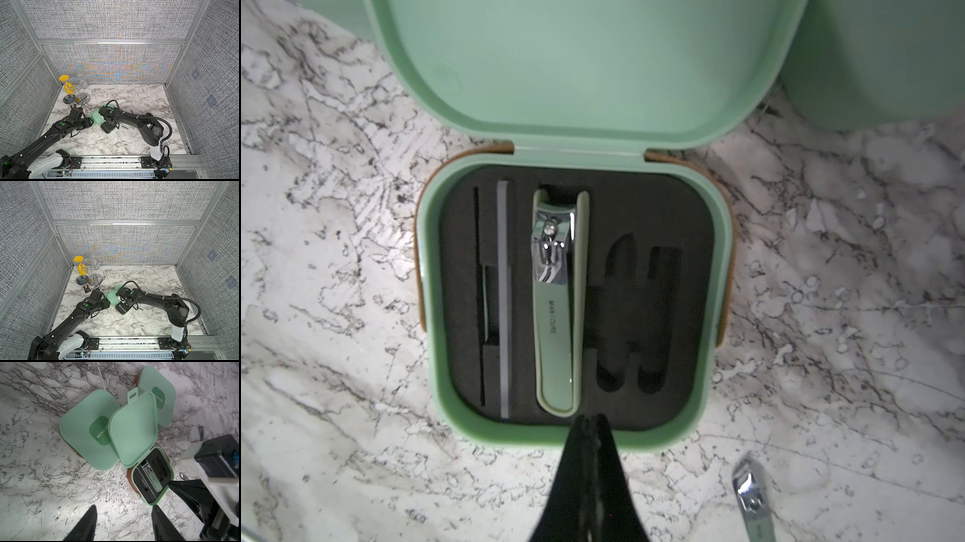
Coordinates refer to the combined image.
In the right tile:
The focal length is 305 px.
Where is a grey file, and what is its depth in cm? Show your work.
Position in the image: (503, 300)
Endpoints: (502, 180), (506, 418)
Size in the image = sqrt((506 - 502)^2 + (418 - 180)^2) = 238 px
Physical size: about 8.9 cm
Distance from the camera = focal length * physical size / size in the image = 305 * 8.9 / 238 = 11.4 cm
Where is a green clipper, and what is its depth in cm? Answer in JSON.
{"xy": [558, 300], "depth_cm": 11.6}
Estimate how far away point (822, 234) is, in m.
0.125
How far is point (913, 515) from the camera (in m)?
0.159
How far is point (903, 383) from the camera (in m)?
0.142
